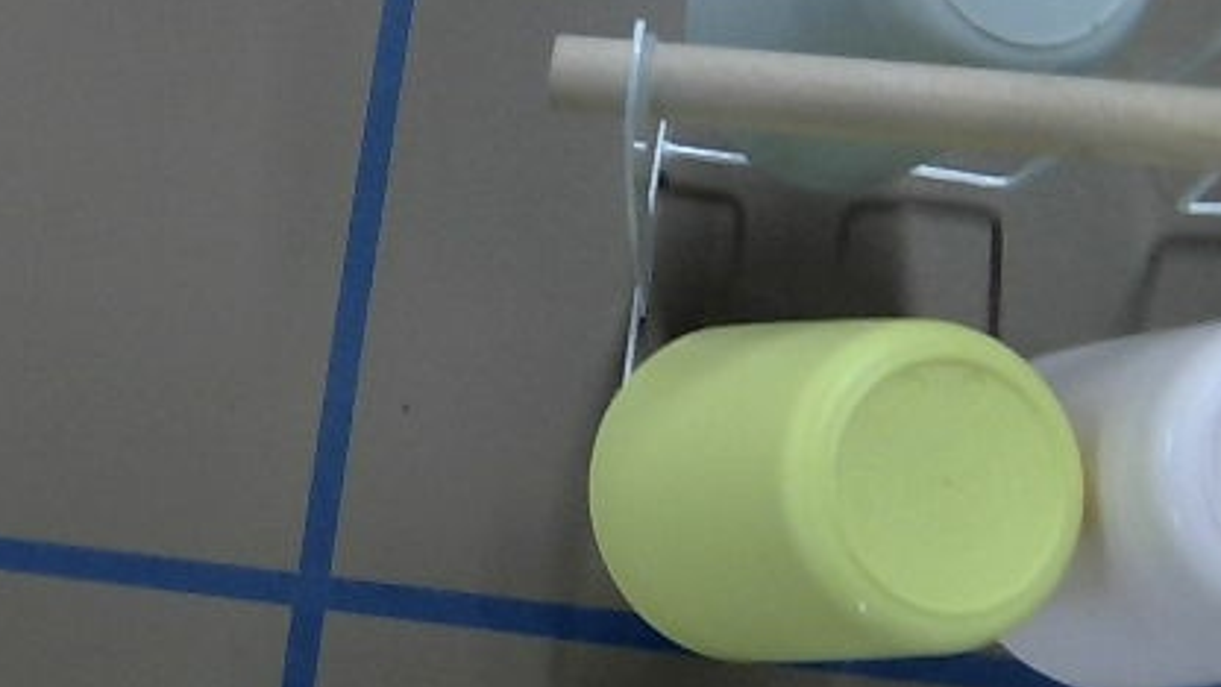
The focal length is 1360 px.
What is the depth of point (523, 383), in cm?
40.2
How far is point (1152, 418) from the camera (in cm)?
22.6
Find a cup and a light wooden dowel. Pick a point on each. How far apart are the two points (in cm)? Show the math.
Cup: at (832, 488), depth ≈ 22.7 cm
Light wooden dowel: at (758, 92), depth ≈ 23.0 cm
Difference in the image plane ≈ 6.8 cm
Depth difference = 23.0 - 22.7 = 0.3 cm
Distance = √(difference in the image plane² + depth difference²) = √(6.8² + 0.3²) = 6.8 cm
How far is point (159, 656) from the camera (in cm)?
40.2
